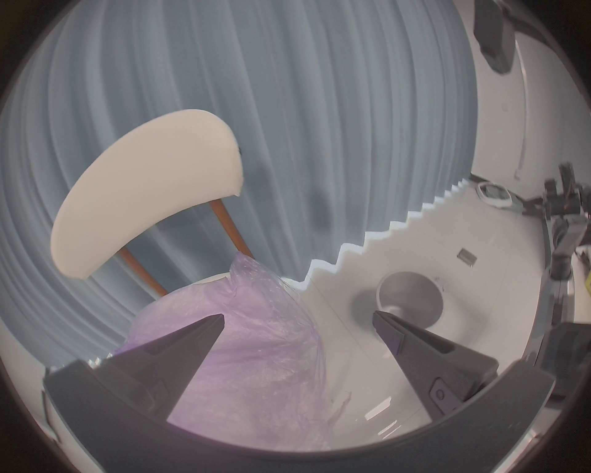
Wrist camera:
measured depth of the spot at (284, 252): 643 millimetres
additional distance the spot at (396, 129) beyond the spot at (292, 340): 337 millimetres
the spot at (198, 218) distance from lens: 498 millimetres
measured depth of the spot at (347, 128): 521 millimetres
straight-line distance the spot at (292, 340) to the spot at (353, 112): 698 millimetres
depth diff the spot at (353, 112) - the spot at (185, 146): 274 millimetres
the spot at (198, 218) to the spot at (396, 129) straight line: 882 millimetres
